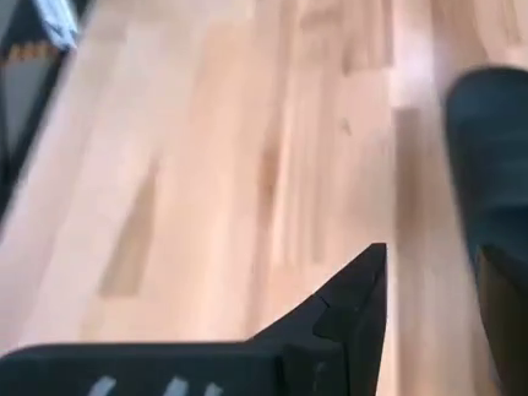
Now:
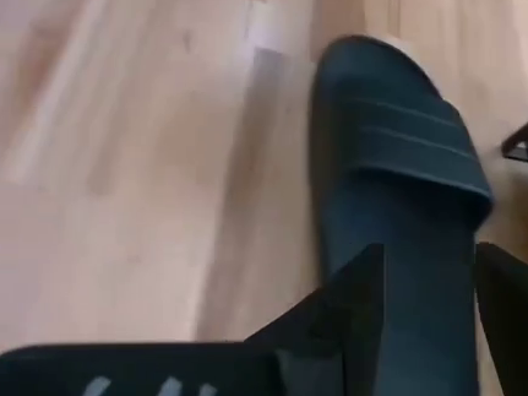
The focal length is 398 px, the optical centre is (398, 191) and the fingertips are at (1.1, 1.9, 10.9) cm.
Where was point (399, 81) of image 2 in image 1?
[523, 101]
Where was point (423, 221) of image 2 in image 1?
out of view
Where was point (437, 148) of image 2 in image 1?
out of view
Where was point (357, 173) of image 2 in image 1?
[488, 211]
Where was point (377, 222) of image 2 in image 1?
[526, 245]
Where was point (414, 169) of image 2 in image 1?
out of view
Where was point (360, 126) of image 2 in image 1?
[483, 166]
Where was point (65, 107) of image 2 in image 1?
[288, 204]
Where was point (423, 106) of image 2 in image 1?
out of view
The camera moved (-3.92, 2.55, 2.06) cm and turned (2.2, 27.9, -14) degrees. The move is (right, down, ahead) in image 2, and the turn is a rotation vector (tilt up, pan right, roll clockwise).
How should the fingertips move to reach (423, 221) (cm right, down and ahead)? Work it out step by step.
Same point in image 1: out of view, so can't triangulate
Depth by eye ~ 21.7 cm
Right of the camera = (x - centre x) * depth / focal length = (423 - 398) * 21.7 / 398 = 1.4 cm
Down from the camera = (y - centre y) * depth / focal length = (221 - 191) * 21.7 / 398 = 1.6 cm
Offset = (right, down, depth) - fingertips = (1.4, 1.6, 21.7) - (1.1, 1.9, 10.9) = (0.3, -0.3, 10.8) cm
Would the fingertips close on that exact spot? no
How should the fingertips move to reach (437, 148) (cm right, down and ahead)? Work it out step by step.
Same point in image 1: out of view, so can't triangulate
Depth by eye ~ 20.1 cm
Right of the camera = (x - centre x) * depth / focal length = (437 - 398) * 20.1 / 398 = 2.0 cm
Down from the camera = (y - centre y) * depth / focal length = (148 - 191) * 20.1 / 398 = -2.2 cm
Offset = (right, down, depth) - fingertips = (2.0, -2.2, 20.1) - (1.1, 1.9, 10.9) = (0.9, -4.1, 9.2) cm
Would the fingertips close on that exact spot? no
